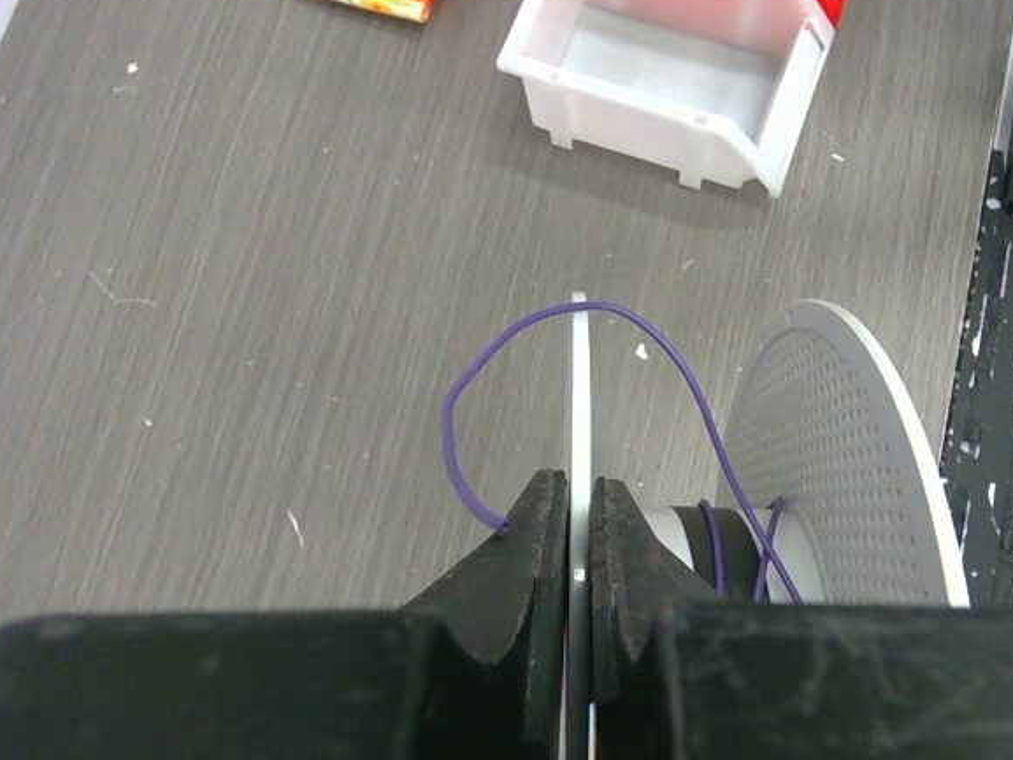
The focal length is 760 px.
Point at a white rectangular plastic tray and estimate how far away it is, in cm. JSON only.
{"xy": [668, 62], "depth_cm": 51.9}
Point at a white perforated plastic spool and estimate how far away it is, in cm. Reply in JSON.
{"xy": [827, 448], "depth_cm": 19.2}
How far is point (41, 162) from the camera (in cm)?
53.0
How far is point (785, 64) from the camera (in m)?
0.472
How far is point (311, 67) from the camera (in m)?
0.533
